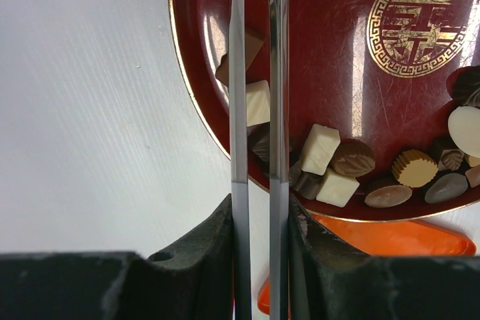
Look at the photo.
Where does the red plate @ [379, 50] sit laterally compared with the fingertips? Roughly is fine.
From here, 0.08 meters to the right.
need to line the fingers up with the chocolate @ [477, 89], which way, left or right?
Looks like right.
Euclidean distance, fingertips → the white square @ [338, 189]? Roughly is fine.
The white square @ [338, 189] is 0.10 meters away.
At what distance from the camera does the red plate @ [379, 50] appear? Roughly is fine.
It's 0.19 meters away.
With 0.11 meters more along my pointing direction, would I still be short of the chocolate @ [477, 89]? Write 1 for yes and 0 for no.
0
